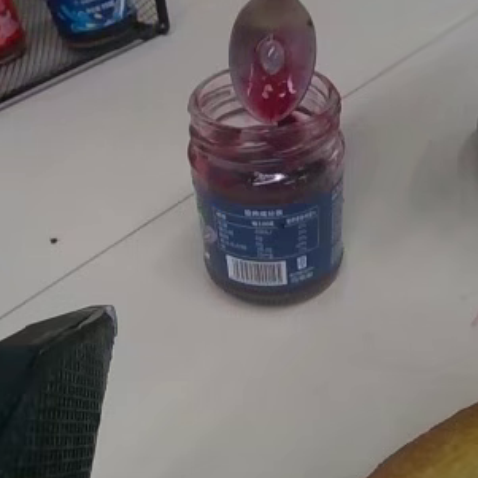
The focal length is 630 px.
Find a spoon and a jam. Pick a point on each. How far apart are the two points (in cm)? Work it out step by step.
Spoon: pixel (273, 29), depth ≈ 17.9 cm
Jam: pixel (267, 180), depth ≈ 21.0 cm
Gap across the image ≈ 3.9 cm
Depth gap = 21.0 - 17.9 = 3.1 cm
Distance = √(gap across the image² + depth gap²) = √(3.9² + 3.1²) = 5.0 cm
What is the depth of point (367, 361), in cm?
23.1
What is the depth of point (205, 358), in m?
0.236
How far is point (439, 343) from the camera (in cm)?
23.5
